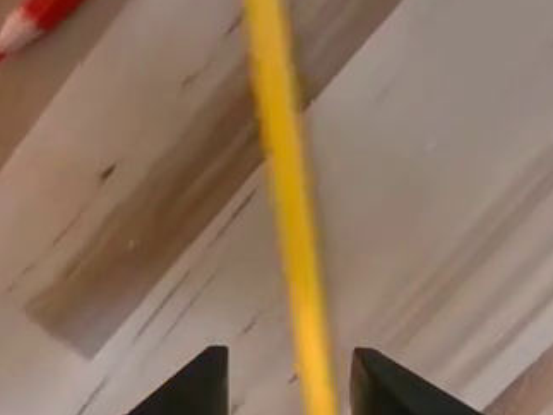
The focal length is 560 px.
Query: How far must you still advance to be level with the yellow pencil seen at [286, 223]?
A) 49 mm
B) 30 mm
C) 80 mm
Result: B
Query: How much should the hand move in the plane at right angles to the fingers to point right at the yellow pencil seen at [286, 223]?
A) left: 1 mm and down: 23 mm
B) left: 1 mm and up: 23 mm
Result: B
